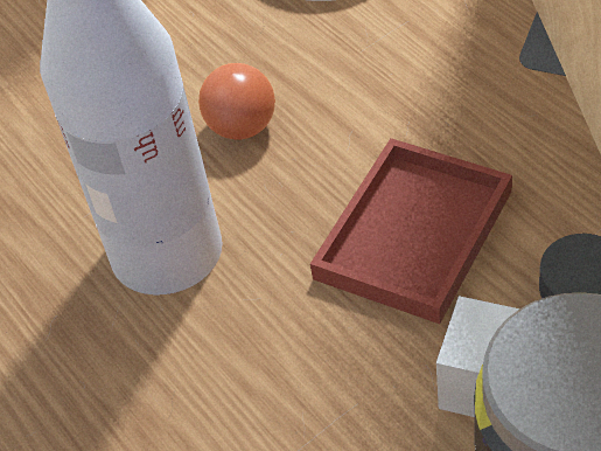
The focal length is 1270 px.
Relative to the camera, is pixel <209, 158> farther off than pixel <145, 70>? Write 1 for yes and 0 for no.
1

Give the depth of the cap located at <585, 268> relative to the camera. Give it in millimetres.
Roughly 624 mm.

What's the camera's distance to the tray located at <412, 229> in millimetres?
Roughly 670 mm.

Pixel <233, 89> nearer to the lens than pixel <449, 391>? Write 1 for yes and 0 for no.
0

depth of pixel <409, 283>
Give it in millimetres.
Roughly 648 mm.

From the camera, how far is pixel <461, 338> in millimetres?
Roughly 579 mm.

How far does the camera sit from pixel <347, 303> in millimetres?
Roughly 648 mm.

